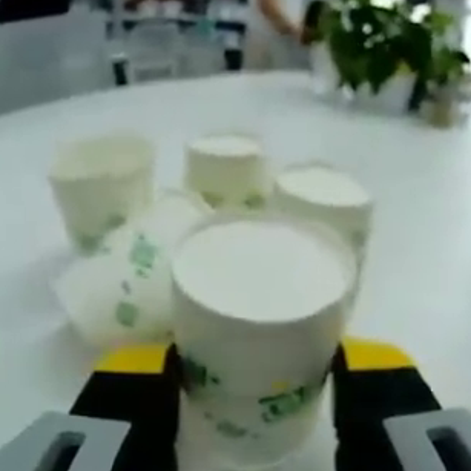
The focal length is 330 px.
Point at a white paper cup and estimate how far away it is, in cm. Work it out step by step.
Location: (313, 191)
Edges: (280, 174), (370, 226)
Size in the image = sqrt((370 - 280)^2 + (226 - 174)^2) = 104 px
Actual size: about 5.2 cm
Depth = focal length * actual size / size in the image = 330 * 5.2 / 104 = 16.5 cm
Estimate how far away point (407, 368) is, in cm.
7.6
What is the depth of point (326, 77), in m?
0.868
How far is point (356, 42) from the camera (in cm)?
64.4
